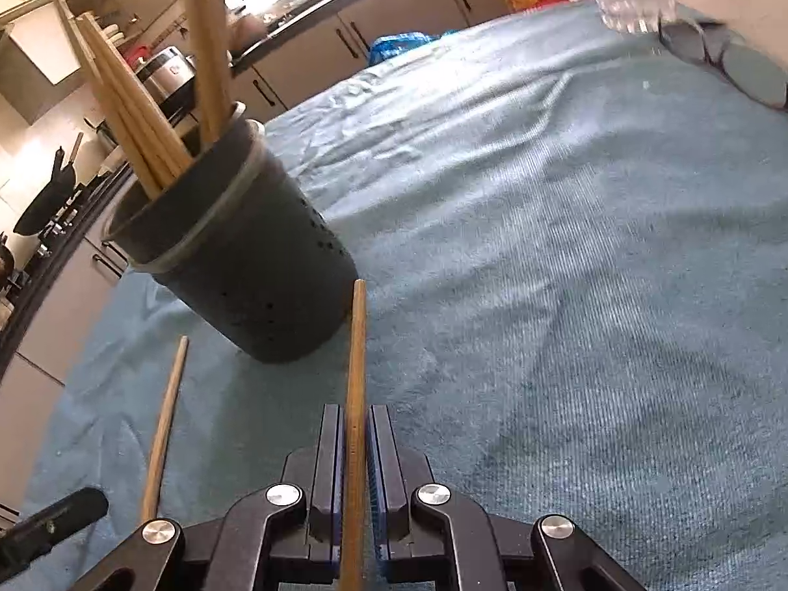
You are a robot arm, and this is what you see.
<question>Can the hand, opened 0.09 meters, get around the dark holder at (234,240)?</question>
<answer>yes</answer>
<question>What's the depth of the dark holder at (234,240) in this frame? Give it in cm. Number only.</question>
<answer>14.1</answer>
